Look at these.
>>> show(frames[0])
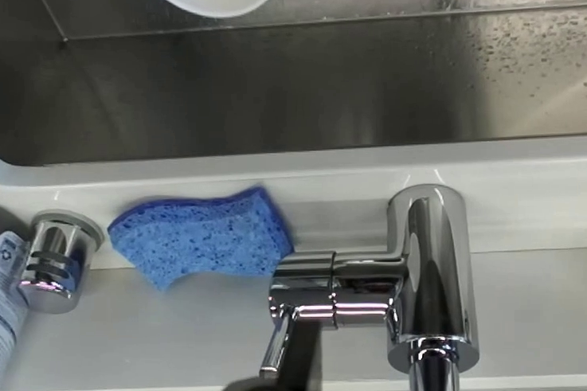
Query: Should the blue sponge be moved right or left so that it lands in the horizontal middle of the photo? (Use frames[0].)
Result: right
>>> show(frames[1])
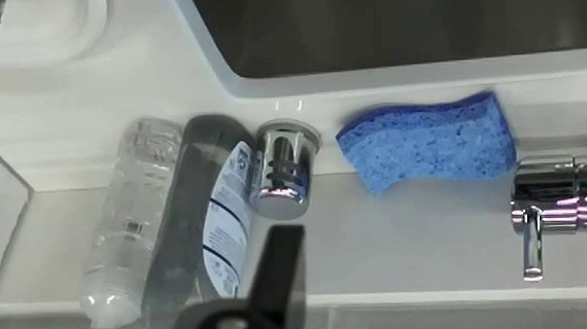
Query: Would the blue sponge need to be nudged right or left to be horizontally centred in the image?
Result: left
